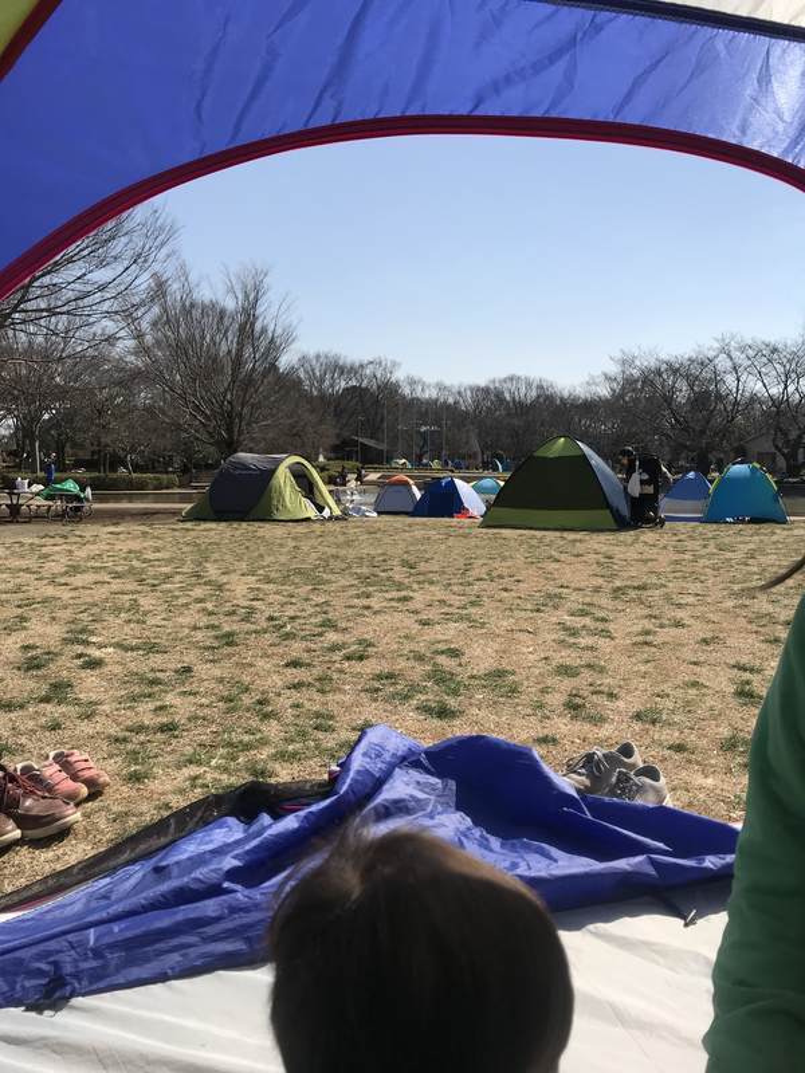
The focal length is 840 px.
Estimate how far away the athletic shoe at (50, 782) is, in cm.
336.1
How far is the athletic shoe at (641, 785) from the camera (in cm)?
316.8
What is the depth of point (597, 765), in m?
3.305
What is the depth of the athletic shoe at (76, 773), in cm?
351.6
